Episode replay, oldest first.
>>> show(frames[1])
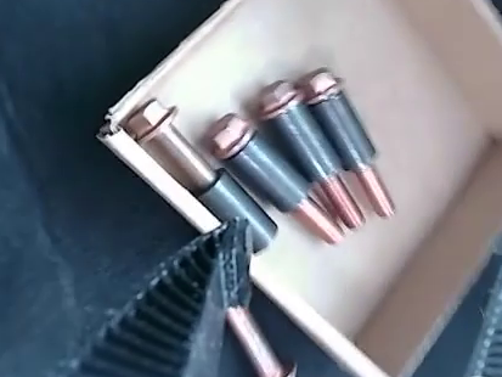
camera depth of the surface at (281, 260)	9.9 inches
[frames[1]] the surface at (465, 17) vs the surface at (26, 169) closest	the surface at (26, 169)
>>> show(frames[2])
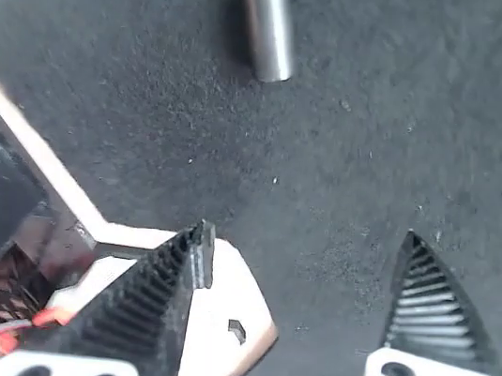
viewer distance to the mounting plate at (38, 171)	8.0 inches
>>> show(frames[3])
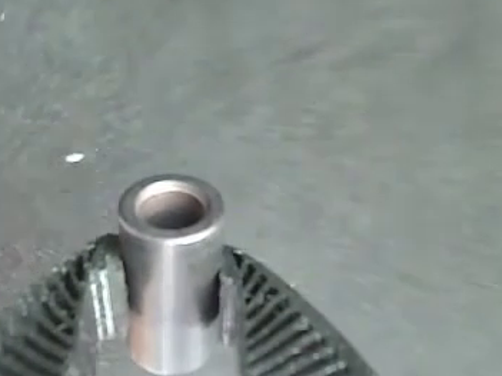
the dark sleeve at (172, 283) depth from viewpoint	4.7 inches
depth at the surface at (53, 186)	7.2 inches
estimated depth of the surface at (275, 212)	7.6 inches
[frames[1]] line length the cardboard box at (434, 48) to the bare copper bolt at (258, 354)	6.8 inches
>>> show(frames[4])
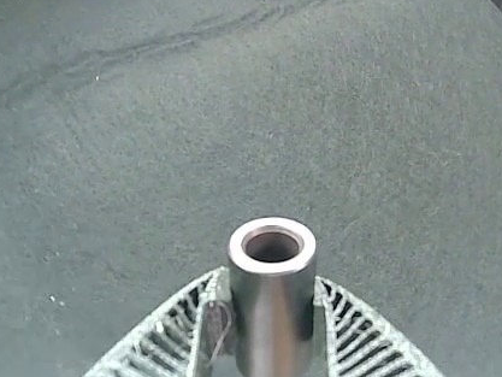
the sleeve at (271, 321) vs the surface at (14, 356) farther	the surface at (14, 356)
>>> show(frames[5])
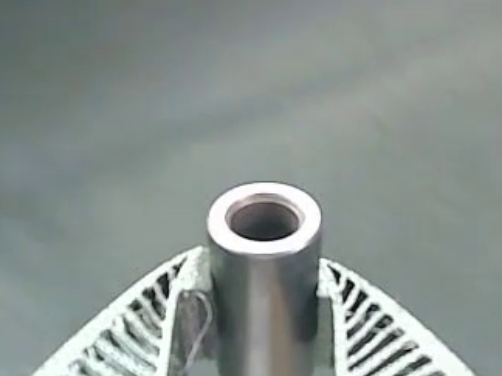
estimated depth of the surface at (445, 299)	12.0 inches
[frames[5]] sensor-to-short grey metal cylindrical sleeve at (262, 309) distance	4.7 inches
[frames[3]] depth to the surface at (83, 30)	6.3 inches
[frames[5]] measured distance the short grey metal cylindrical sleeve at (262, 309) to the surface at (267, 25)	12.2 inches
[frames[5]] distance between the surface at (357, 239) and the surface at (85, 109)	5.8 inches
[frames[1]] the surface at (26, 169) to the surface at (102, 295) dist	2.3 inches
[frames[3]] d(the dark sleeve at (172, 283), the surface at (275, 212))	3.1 inches
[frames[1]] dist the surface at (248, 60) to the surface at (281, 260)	3.6 inches
